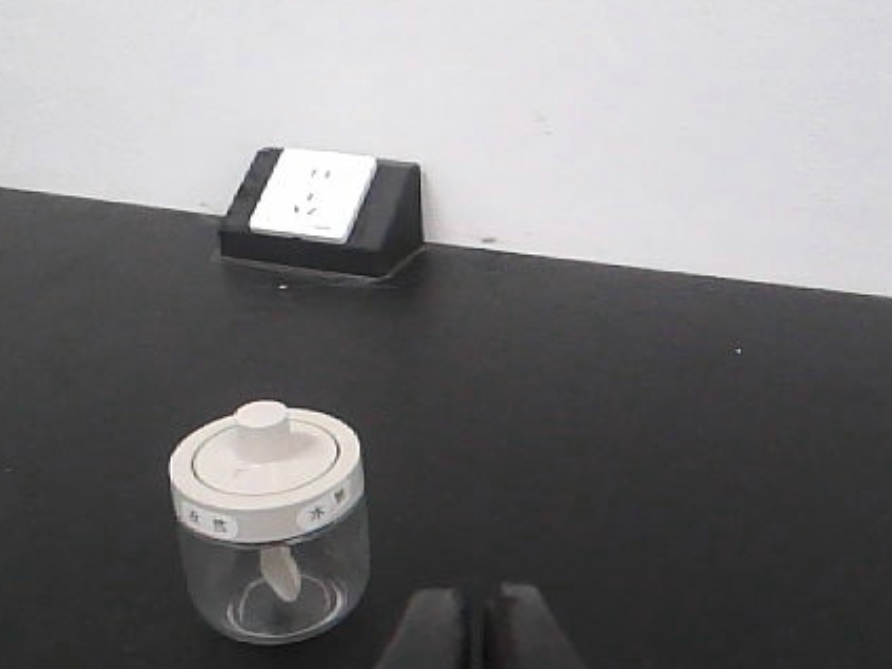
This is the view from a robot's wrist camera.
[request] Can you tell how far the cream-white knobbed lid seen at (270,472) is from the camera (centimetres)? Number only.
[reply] 42.4
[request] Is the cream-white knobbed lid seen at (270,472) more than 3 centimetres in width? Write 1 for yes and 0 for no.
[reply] 1
